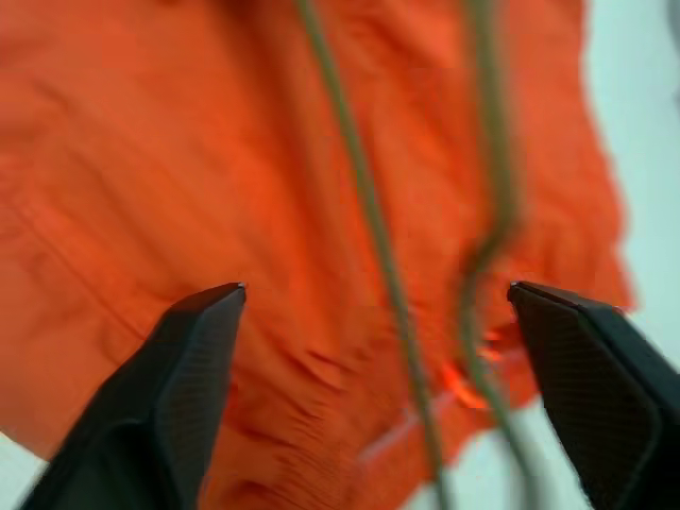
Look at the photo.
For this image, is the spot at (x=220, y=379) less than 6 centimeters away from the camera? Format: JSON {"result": false}
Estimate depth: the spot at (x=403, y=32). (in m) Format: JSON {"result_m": 0.225}
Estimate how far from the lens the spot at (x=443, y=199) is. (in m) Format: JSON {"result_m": 0.211}
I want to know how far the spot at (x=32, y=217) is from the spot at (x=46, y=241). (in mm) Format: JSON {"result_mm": 10}
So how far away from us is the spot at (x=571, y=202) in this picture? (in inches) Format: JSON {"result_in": 9.6}
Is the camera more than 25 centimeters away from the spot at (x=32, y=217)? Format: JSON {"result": false}
